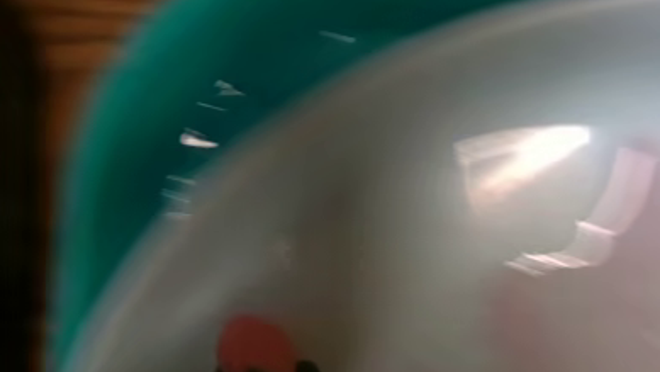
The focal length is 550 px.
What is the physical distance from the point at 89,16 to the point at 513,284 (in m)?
0.094

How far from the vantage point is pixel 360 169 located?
9.5 cm

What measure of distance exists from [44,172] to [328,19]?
0.063 meters

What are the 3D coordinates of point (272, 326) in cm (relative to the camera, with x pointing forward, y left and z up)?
(9.5, 1.0, -2.5)

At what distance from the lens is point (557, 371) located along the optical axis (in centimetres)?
9.4

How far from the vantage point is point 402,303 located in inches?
3.83

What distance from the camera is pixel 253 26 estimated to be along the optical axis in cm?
9.2

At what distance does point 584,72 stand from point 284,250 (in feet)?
0.185

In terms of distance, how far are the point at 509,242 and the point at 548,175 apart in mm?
13

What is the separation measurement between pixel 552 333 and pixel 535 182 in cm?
2.5

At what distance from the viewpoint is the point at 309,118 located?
0.096 metres

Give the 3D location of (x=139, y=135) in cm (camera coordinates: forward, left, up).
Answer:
(9.2, 3.3, 0.9)

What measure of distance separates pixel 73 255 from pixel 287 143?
0.135 feet

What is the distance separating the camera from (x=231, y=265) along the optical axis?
0.096 m

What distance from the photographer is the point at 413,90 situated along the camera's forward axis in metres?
0.095

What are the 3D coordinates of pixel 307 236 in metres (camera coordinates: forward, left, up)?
(0.096, 0.004, -0.009)

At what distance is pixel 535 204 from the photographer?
0.096 metres

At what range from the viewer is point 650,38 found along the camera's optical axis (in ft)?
0.292
